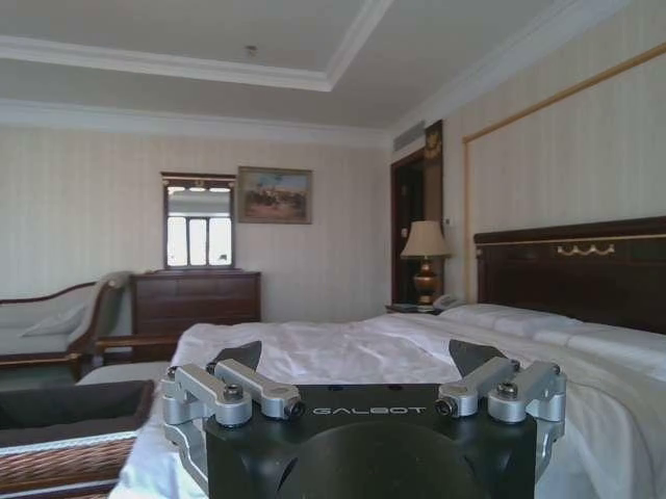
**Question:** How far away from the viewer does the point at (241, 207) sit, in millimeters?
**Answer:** 4088 mm

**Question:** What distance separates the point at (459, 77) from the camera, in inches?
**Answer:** 127.7 in

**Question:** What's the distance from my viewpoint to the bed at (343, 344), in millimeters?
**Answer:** 1868 mm

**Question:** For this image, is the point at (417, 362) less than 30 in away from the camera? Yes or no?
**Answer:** no

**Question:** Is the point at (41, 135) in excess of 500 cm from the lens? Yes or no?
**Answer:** no

